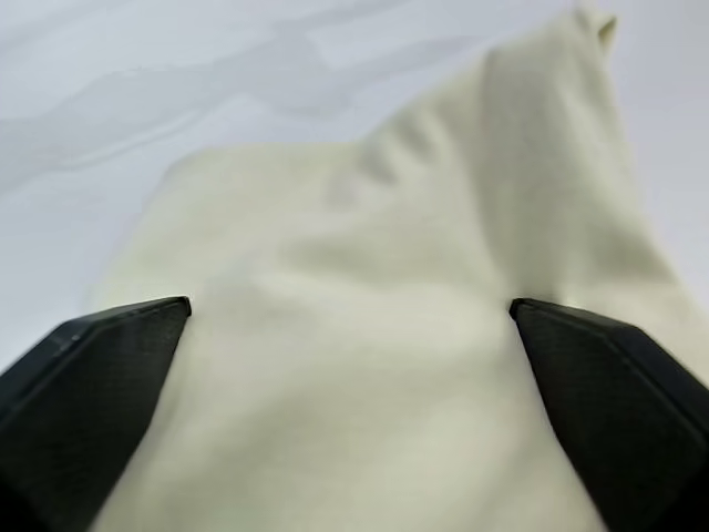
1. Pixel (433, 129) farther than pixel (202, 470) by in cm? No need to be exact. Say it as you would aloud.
four centimetres
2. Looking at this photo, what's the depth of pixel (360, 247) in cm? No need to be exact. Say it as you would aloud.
ten centimetres
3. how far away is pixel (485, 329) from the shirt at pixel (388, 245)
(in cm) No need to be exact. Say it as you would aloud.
four centimetres
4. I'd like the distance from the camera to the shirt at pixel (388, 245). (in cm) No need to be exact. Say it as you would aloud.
ten centimetres
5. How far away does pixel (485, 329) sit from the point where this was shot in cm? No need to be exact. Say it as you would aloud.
nine centimetres
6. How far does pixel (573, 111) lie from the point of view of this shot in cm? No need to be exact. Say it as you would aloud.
ten centimetres
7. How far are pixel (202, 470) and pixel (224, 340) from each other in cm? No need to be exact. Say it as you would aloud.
three centimetres
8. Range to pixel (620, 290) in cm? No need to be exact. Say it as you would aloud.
nine centimetres
